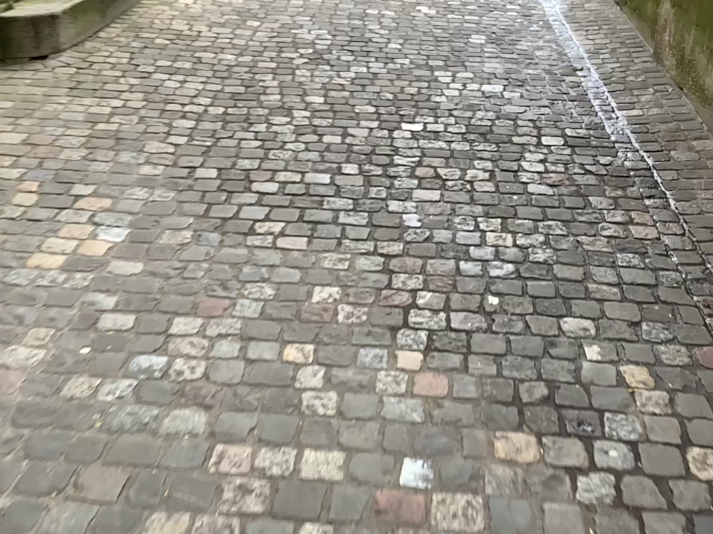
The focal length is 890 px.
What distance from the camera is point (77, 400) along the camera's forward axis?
7.04 feet

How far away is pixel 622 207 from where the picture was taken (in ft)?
10.4

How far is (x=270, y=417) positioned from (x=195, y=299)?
0.58m

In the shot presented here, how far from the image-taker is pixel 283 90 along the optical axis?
420cm

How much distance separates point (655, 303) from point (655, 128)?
1.52 metres

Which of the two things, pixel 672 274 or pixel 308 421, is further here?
pixel 672 274

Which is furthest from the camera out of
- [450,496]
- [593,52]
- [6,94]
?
[593,52]

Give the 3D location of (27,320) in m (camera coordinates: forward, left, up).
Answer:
(2.43, 0.86, -0.14)

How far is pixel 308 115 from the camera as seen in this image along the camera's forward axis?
391 centimetres

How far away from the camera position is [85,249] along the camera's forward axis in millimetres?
2791

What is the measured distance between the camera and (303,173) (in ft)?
11.0

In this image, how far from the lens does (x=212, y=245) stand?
112 inches

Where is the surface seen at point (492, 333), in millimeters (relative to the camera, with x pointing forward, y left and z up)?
(2433, -372, -181)

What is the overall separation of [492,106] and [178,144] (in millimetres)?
1443

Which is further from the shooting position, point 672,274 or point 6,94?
point 6,94

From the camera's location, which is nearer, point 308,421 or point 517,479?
point 517,479

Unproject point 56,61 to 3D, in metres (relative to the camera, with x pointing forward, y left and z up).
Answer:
(4.48, 1.47, 1.02)

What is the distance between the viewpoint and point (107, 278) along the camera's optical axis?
8.66 ft

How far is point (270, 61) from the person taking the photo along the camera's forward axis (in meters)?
4.60

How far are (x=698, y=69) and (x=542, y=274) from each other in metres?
1.84

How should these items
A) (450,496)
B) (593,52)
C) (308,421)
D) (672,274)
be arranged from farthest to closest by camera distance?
(593,52), (672,274), (308,421), (450,496)

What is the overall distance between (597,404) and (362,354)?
1.98 ft

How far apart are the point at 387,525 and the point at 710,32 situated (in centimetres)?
292
